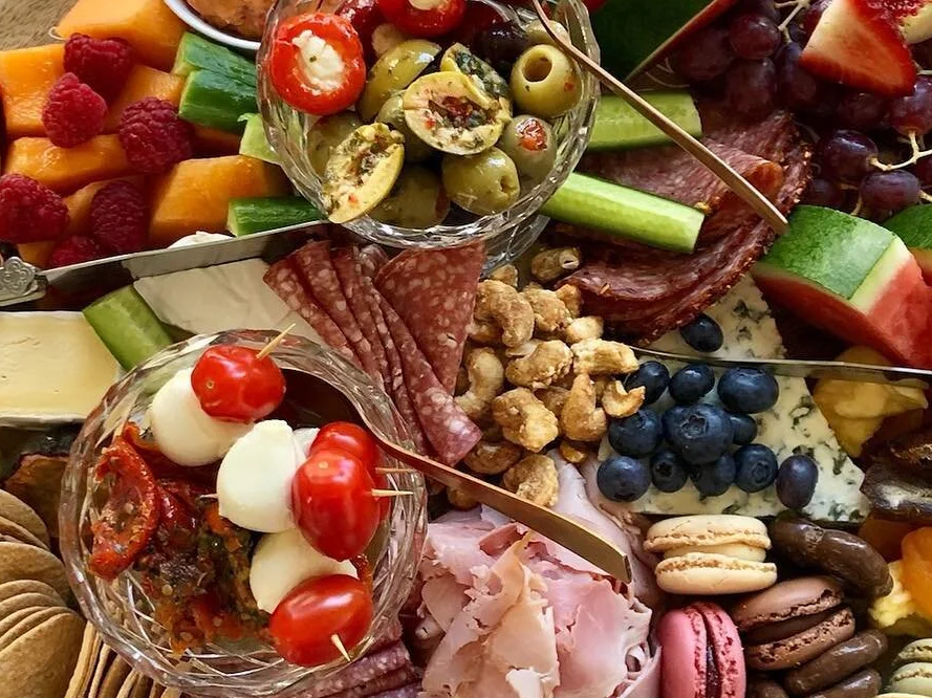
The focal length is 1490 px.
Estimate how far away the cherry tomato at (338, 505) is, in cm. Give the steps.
Opposite edges: (339, 452), (339, 561)
Actual size ≈ 3.1 cm
Size in pixels = 561 - 452 = 109 px
Depth = focal length · actual size / size in pixels = 1490 · 3.1 / 109 = 42.4 cm
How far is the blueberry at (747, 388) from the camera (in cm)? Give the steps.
Opposite edges: (716, 391), (778, 391)
Actual size ≈ 2.1 cm
Size in pixels = 778 - 716 = 62 px
Depth = focal length · actual size / size in pixels = 1490 · 2.1 / 62 = 50.5 cm
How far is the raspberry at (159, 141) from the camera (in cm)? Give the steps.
Opposite edges: (127, 106), (169, 171)
Actual size ≈ 2.7 cm
Size in pixels = √((169 - 127)² + (171 - 106)²) = 77 px
Depth = focal length · actual size / size in pixels = 1490 · 2.7 / 77 = 52.2 cm
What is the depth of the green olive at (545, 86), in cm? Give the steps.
Opposite edges: (545, 43), (546, 119)
Actual size ≈ 2.6 cm
Size in pixels = √((546 - 545)² + (119 - 43)²) = 76 px
Depth = focal length · actual size / size in pixels = 1490 · 2.6 / 76 = 51.0 cm
